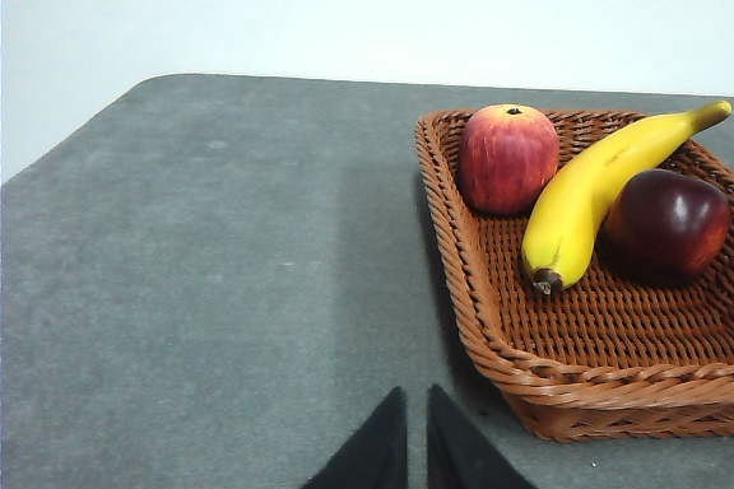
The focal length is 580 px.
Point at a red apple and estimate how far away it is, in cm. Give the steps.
Location: (509, 154)
Opposite edges: (508, 105), (508, 215)
Size in the image = 215 - 105 = 110 px
Actual size: about 7.5 cm
Depth = focal length * actual size / size in the image = 580 * 7.5 / 110 = 39.5 cm
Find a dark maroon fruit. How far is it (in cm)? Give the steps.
Location: (665, 222)
Opposite edges: (646, 278), (686, 176)
Size in the image = sqrt((686 - 646)^2 + (278 - 176)^2) = 110 px
Actual size: about 6.1 cm
Depth = focal length * actual size / size in the image = 580 * 6.1 / 110 = 32.2 cm
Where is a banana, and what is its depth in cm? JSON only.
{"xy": [593, 187], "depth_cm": 36.8}
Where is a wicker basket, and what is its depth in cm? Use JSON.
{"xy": [599, 385], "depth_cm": 21.2}
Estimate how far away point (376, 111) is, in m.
0.623
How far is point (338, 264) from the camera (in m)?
0.371
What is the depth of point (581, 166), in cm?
38.5
